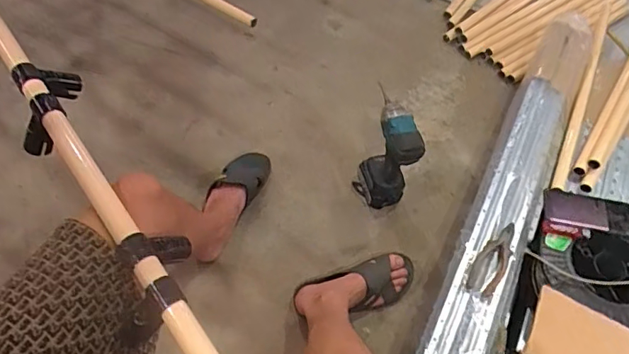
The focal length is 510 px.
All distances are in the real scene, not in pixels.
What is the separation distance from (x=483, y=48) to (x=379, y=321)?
2.878ft

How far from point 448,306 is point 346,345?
0.287 m

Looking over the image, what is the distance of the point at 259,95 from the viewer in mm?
1265

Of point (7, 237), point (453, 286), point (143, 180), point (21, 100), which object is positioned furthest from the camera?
point (21, 100)

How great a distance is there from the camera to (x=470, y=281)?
904 millimetres

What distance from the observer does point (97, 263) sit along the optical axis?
1.755 ft

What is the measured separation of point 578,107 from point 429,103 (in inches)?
14.33

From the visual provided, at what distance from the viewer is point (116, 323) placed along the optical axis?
0.539m

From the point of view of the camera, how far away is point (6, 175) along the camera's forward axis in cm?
109.9

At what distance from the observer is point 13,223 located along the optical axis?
42.96 inches

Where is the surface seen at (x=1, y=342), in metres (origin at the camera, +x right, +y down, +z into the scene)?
(-0.284, 0.150, 0.464)

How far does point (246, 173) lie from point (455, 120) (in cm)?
64.3

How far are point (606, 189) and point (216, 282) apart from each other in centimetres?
86.3

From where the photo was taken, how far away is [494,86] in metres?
1.421

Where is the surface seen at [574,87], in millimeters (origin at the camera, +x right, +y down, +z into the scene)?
(638, -220, 1252)

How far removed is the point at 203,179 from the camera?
1.187 meters

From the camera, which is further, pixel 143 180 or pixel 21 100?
pixel 21 100

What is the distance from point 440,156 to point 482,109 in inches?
10.86

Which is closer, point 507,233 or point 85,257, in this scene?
point 85,257

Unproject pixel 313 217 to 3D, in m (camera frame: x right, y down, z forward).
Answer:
(-0.002, 0.091, 1.133)

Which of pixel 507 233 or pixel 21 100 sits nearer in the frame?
pixel 507 233

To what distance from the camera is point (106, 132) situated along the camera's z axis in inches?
46.77

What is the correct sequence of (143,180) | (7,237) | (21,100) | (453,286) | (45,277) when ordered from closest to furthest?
(45,277)
(143,180)
(453,286)
(7,237)
(21,100)
